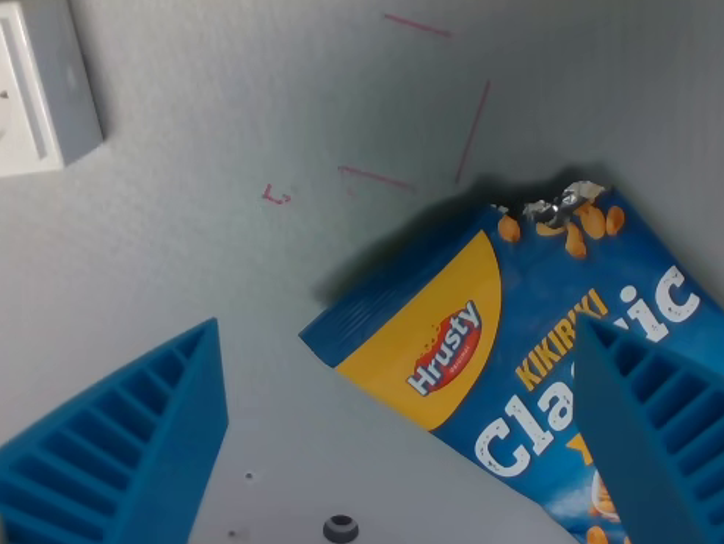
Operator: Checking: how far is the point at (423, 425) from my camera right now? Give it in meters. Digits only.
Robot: 0.391
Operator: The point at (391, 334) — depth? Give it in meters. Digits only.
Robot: 0.371
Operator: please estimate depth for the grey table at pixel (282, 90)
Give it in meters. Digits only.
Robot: 0.369
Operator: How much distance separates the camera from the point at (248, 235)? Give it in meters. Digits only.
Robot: 0.396
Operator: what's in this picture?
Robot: A blue and yellow snack bag on a grey surface with red marks, seen between two blue ribbed gripper fingers, with part of a white fitting in the top left corner.
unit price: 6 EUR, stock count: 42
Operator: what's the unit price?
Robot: 6 EUR
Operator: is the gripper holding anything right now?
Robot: No, the jaws look open and empty.
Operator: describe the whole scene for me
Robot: A blue and yellow Hrusty Kikiriki Classic snack bag lies on a grey surface, partly behind the right gripper finger. A white box-like fitting is at the top left, and there are a few red pen marks on the surface. Two blue ribbed gripper fingers come in from the lower left and right edges.
